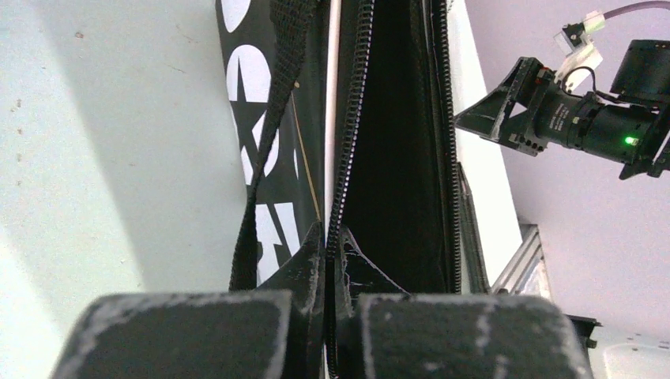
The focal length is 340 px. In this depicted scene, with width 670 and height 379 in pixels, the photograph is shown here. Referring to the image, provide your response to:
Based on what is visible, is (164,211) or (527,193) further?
(527,193)

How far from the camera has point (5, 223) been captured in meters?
0.187

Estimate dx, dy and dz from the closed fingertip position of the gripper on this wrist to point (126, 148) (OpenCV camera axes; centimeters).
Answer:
(-14.1, -4.6, 7.9)

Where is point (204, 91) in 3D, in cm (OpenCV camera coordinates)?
(-10.5, -7.9, 26.8)

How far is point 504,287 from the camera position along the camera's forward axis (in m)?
0.603

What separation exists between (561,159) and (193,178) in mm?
657

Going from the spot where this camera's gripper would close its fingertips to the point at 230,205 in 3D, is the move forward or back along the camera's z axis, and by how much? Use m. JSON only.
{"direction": "forward", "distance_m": 0.126}

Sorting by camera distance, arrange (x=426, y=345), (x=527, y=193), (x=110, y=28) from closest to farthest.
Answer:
(x=426, y=345)
(x=110, y=28)
(x=527, y=193)

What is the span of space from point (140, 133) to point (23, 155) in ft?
0.207

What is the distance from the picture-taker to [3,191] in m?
0.188

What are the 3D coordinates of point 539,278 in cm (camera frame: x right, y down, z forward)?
(42.7, 18.6, 71.3)

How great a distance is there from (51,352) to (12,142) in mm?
123

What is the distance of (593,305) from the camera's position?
2.300 feet

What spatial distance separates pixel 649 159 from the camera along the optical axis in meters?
0.321

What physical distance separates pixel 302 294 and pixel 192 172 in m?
0.212

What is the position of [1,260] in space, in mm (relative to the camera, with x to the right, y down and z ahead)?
(-184, 38, 185)

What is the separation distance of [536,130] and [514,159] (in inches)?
12.21

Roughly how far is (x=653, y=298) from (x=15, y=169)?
91.0 centimetres

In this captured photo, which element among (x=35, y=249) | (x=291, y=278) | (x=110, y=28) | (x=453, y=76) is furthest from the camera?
(x=453, y=76)

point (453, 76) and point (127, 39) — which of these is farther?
point (453, 76)

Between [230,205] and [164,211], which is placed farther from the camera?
[230,205]

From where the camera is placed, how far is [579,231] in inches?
26.24

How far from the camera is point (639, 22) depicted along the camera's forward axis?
1.641 ft

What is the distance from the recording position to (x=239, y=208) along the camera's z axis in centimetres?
28.0

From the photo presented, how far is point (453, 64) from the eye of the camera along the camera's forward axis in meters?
0.537

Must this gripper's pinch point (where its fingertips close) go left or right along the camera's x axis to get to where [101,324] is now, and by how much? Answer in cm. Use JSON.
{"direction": "left", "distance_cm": 2.0}

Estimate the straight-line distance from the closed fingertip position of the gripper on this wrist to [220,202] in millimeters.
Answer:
151
